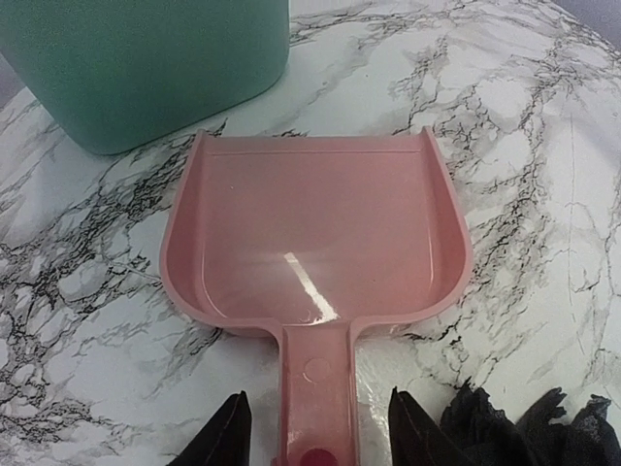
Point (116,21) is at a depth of twelve centimetres.
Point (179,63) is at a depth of sixteen centimetres.
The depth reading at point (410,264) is sixteen centimetres.
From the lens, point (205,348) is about fourteen centimetres away.
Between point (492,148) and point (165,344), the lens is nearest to point (165,344).
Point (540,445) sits eleven centimetres from the camera.
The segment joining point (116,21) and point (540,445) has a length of twenty-nine centimetres.
